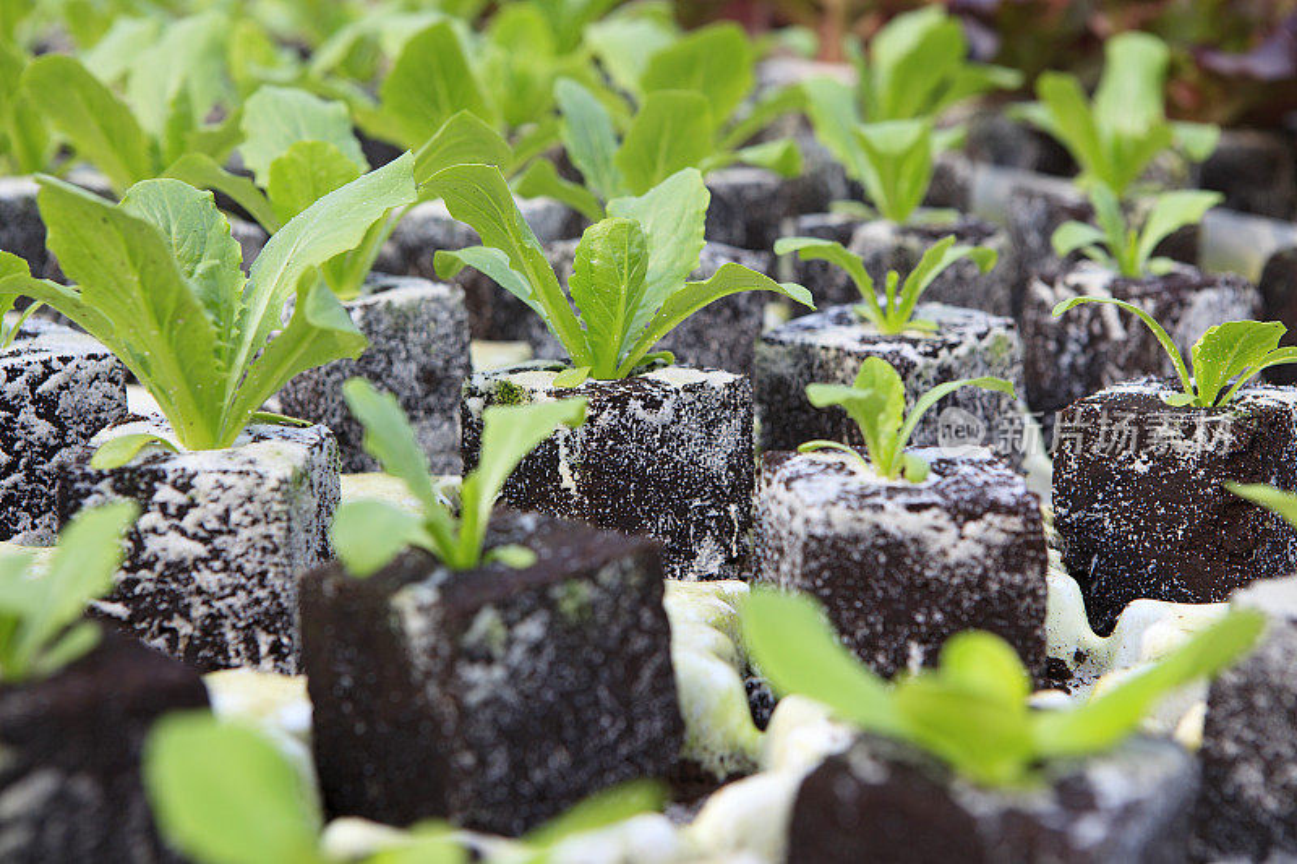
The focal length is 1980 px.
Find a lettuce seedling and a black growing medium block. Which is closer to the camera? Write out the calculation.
Lettuce seedling: at (971, 692), depth ≈ 22.5 cm
Black growing medium block: at (490, 680), depth ≈ 25.3 cm
Comparison: 22.5 < 25.3
Answer: lettuce seedling
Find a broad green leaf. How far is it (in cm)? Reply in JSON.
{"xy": [136, 303], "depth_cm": 29.4}
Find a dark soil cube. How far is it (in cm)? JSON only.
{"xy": [996, 819], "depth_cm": 22.4}
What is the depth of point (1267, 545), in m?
0.329
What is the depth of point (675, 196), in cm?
34.6
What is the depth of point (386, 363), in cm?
38.1
